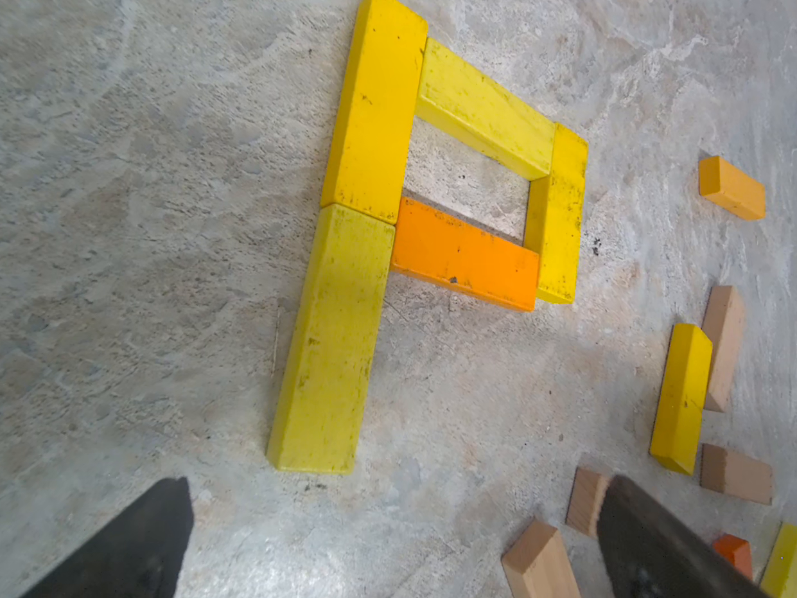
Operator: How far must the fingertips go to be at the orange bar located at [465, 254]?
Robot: Estimated at 10.9 cm.
